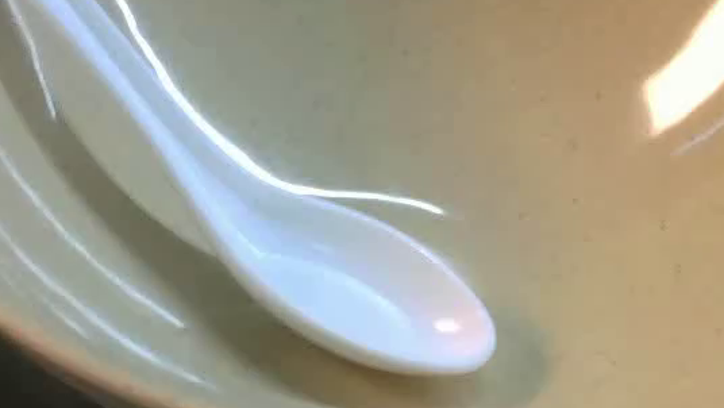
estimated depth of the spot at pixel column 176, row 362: 240 millimeters.
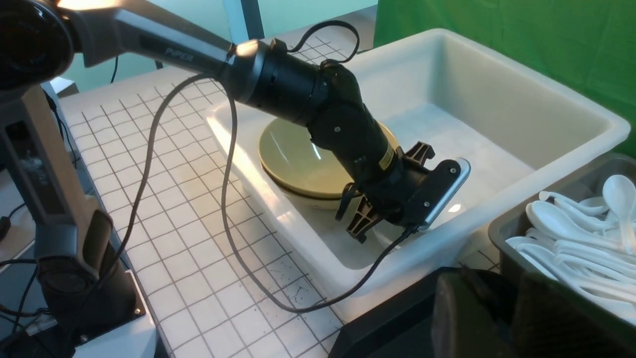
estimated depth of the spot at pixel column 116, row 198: 714 millimeters.
